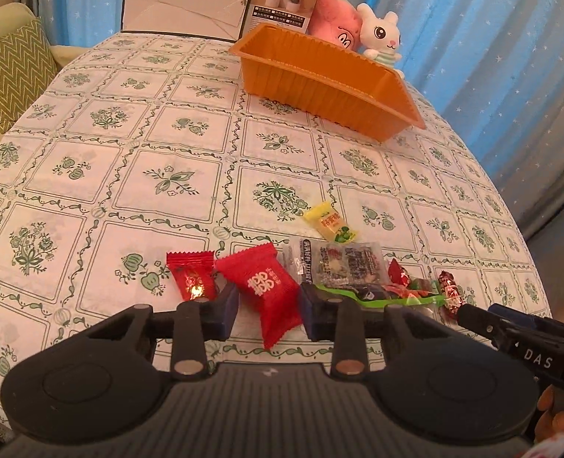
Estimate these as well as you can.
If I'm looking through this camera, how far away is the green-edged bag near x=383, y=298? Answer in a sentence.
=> The estimated depth of the green-edged bag near x=383, y=298 from the camera is 18.5 cm.
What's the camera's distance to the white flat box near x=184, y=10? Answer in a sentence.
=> The white flat box near x=184, y=10 lies at roughly 40.3 cm from the camera.
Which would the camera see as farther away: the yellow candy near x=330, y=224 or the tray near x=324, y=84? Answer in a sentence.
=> Measured from the camera, the farther of the yellow candy near x=330, y=224 and the tray near x=324, y=84 is the tray.
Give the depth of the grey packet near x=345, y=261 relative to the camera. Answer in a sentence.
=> The distance from the camera to the grey packet near x=345, y=261 is 20.0 cm.
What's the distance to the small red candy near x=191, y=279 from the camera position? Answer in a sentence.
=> Along the camera's viewing axis, the small red candy near x=191, y=279 is 17.1 cm out.
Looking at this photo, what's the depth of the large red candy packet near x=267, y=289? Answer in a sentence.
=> The distance from the camera to the large red candy packet near x=267, y=289 is 14.8 cm.
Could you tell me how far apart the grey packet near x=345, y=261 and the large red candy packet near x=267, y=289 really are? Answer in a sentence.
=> The distance of the grey packet near x=345, y=261 from the large red candy packet near x=267, y=289 is about 7.6 cm.
